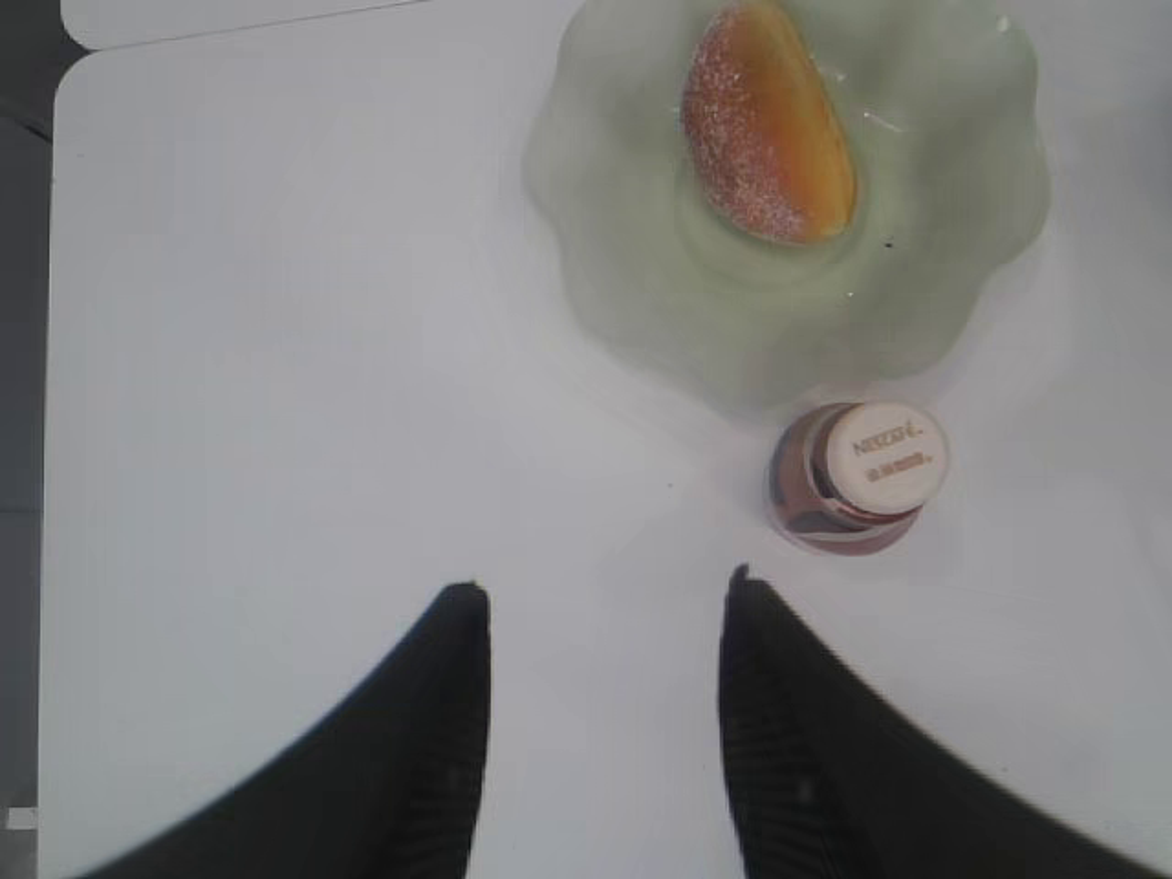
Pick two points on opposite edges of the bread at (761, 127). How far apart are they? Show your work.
True size ~ 6.1 cm
Opposite edges: (692, 151), (831, 104)
Size in the image = sqrt((831 - 692)**2 + (151 - 104)**2) = 147 px
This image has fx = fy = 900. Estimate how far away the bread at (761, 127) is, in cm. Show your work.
Depth = focal length * true size / size in the image = 900 * 6.1 / 147 = 37.3 cm
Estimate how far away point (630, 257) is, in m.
0.421
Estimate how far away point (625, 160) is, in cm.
43.3
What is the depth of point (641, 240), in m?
0.431
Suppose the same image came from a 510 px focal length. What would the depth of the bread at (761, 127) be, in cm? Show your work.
Depth = focal length * true size / size in the image = 510 * 6.1 / 147 = 21.2 cm
